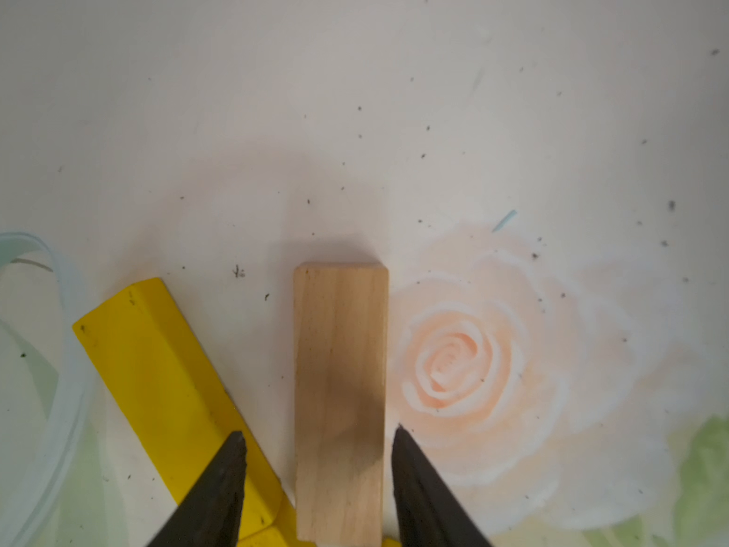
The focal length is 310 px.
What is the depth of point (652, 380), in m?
0.100
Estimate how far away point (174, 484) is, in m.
0.114
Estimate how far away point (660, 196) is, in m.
0.094
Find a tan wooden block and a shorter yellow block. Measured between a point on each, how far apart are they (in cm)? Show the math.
Tan wooden block: at (339, 291), depth ≈ 10.0 cm
Shorter yellow block: at (280, 539), depth ≈ 11.3 cm
Offset across the image ≈ 8.7 cm
Depth offset = 11.3 − 10.0 = 1.3 cm
Straight-line distance = √(offset across the image² + depth offset²) = √(8.7² + 1.3²) = 8.8 cm
